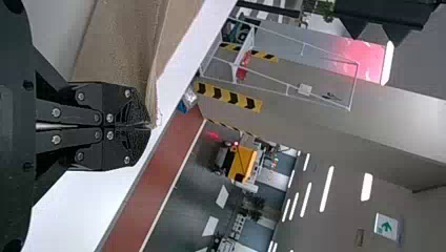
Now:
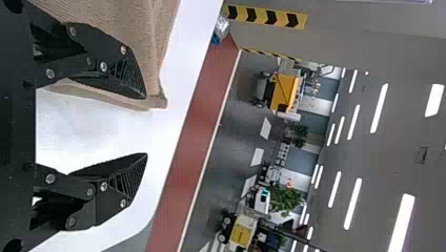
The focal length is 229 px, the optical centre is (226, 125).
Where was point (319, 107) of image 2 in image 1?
[276, 181]
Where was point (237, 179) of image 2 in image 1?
[186, 249]
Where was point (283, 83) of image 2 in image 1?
[242, 154]
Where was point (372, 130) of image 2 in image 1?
[321, 209]
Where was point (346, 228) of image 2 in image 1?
out of view
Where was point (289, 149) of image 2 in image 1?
[245, 222]
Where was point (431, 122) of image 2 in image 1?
[365, 206]
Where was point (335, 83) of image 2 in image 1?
[292, 160]
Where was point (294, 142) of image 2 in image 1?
[250, 214]
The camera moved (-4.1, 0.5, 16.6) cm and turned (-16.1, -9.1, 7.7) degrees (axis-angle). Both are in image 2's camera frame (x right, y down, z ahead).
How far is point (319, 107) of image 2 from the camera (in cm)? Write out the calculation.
Match in image 1: (276, 181)
Lens distortion: small
With the camera's turn undone = (276, 181) rotated by (16.1, 9.1, -7.7) degrees = (317, 107)
Shift in x = 317 − 319 = -2 px, too small to triangulate
Estimated depth ≈ 1407.6 cm
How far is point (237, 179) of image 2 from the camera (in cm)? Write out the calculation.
Match in image 1: (186, 249)
Lens distortion: small
With the camera's turn undone = (186, 249) rotated by (16.1, 9.1, -7.7) degrees = (236, 176)
Shift in y = 176 − 179 = -3 px, too small to triangulate
Estimated depth ≈ 529.8 cm
